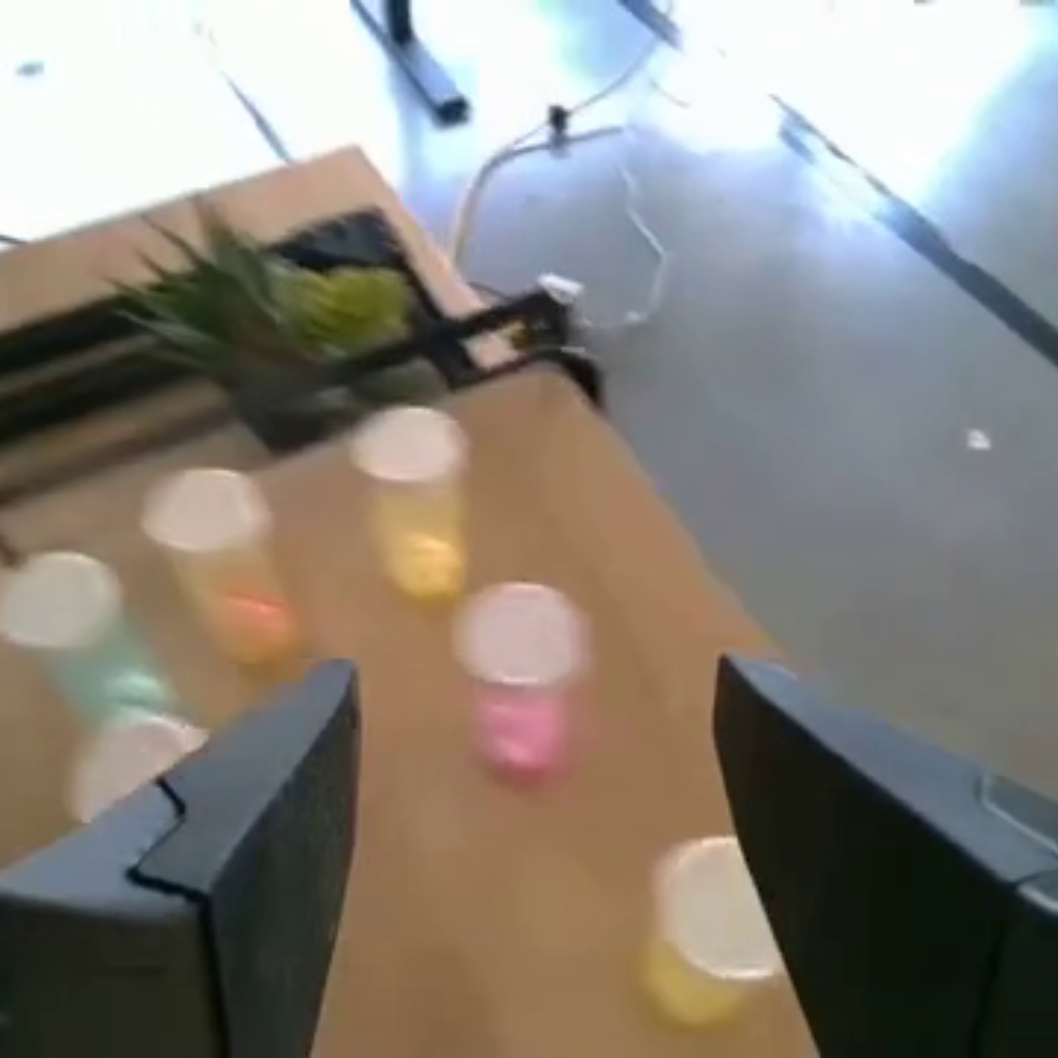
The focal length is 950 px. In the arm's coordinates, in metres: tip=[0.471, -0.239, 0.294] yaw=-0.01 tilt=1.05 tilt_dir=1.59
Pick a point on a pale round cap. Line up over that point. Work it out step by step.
Pale round cap: at (518, 621)
Spot straight below the gripper: (539, 1008)
Gap right in the image ≈ -0.002 m
Gap up in the image ≈ 0.066 m
Image right, in the arm's axes = (cos(yaw), sin(yaw)) = (cos(-0.01), sin(-0.01)) = (1.000, -0.010)
Image up, in the arm's axes = (-sin(yaw), cos(yaw)) = (0.010, 1.000)
Move = gap right × image right + gap up × image up = -0.002 × (1.000, -0.010) + 0.066 × (0.010, 1.000) = (-0.001, 0.066) m
Goal = tip + move = (0.471, -0.239) + (-0.001, 0.066) = (0.470, -0.173) m
Length of the move = √((-0.001)² + 0.066²) = 0.066 m
Lined up to begin with (within 0.02 m)? 0.066 ≥ 0.02, so no
